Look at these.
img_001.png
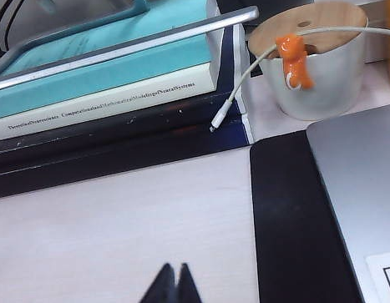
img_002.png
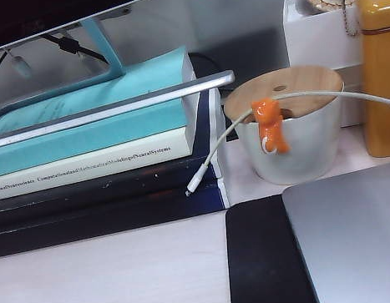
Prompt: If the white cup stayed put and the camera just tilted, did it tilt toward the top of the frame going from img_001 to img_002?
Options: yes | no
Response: yes

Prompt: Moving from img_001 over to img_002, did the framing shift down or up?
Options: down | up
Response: up

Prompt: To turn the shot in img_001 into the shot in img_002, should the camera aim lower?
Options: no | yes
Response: no

